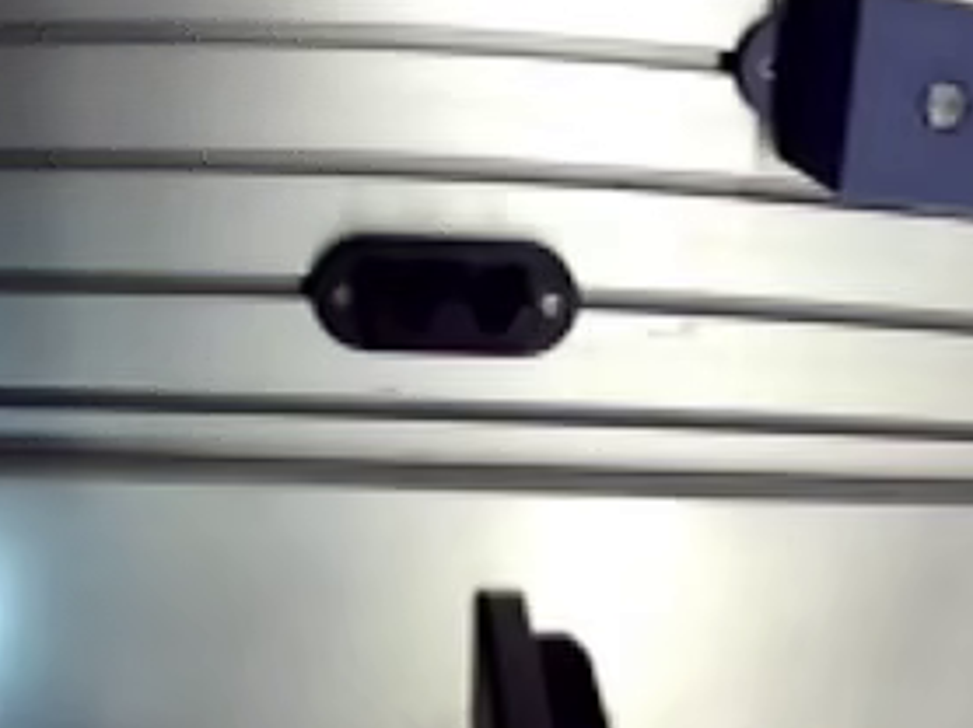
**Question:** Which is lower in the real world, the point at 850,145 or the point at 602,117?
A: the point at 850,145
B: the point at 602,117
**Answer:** B

